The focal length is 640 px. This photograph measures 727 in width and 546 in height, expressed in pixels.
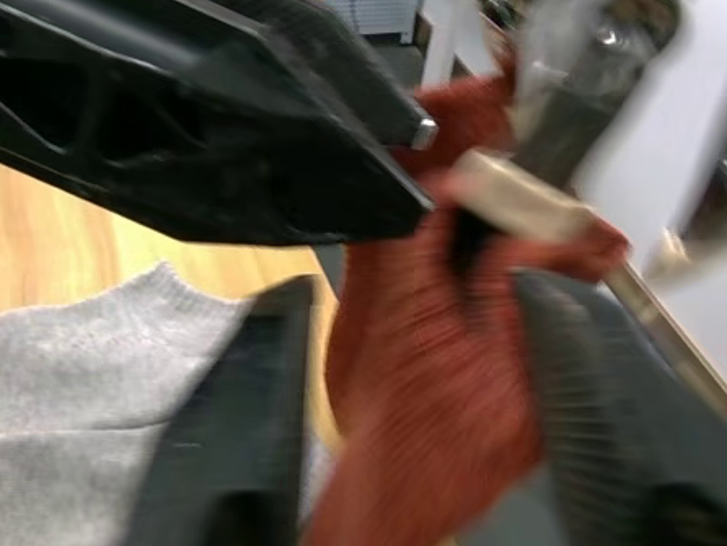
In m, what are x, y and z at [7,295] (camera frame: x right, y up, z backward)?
(-0.182, -0.012, -0.325)

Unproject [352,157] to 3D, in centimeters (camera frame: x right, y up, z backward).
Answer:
(-0.1, 1.4, -7.7)

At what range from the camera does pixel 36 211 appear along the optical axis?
37.4 centimetres

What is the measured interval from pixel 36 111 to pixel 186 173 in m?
0.020

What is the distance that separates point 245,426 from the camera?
67mm

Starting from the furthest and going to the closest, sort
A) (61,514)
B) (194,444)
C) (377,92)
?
(61,514)
(377,92)
(194,444)

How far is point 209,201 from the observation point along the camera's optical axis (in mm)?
80

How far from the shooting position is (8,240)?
356 mm

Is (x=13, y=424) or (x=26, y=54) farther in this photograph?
(x=13, y=424)

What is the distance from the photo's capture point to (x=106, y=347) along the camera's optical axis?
29.8 cm

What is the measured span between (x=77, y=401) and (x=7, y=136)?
22.5cm

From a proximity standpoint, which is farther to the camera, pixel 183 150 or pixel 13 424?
pixel 13 424

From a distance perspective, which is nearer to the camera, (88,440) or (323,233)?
(323,233)

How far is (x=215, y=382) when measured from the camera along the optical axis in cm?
7.3

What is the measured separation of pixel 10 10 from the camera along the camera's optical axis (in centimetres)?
7.1

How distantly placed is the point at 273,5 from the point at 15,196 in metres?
0.343

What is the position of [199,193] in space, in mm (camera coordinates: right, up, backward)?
(-20, 10, -79)

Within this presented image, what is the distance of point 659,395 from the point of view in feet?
0.227

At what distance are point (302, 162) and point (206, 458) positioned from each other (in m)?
0.035

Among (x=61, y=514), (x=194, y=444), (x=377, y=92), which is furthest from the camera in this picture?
(x=61, y=514)

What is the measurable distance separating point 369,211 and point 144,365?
0.787 feet

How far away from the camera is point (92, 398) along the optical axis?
277mm

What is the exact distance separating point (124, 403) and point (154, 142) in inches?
8.92
